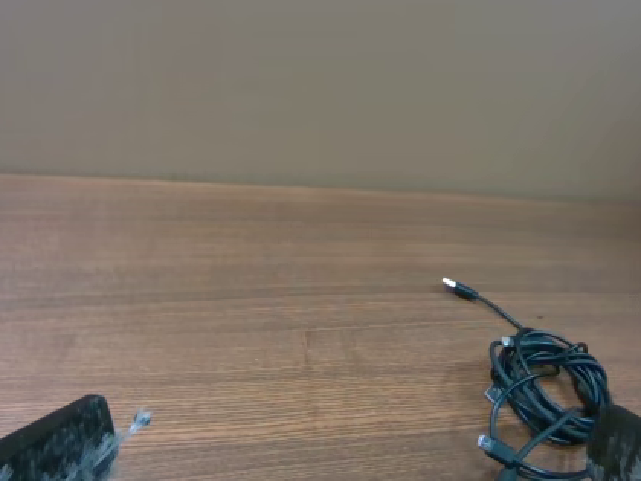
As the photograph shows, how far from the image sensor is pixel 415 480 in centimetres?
28.0

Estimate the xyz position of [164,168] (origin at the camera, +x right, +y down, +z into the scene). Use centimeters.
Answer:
(-18.6, -8.6, 61.1)

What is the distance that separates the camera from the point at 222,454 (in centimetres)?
28.6

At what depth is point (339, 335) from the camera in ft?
1.271

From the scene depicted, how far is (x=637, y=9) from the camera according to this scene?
58.3 cm

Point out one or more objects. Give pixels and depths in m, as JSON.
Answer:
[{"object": "plain beige wall", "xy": [328, 66], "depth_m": 0.576}]

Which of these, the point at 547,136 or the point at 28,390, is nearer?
the point at 28,390

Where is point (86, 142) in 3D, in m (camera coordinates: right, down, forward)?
(-0.265, -0.111, 0.584)

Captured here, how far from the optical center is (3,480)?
0.069 m

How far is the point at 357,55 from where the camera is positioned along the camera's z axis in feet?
1.881

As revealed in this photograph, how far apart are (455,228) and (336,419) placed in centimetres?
32.6

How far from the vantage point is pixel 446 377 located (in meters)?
0.355

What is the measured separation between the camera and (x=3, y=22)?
20.36 inches

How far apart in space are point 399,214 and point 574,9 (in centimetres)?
32.5

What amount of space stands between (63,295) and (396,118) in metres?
0.415

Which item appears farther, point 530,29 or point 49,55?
point 530,29

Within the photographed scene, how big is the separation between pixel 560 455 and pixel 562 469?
0.011 meters
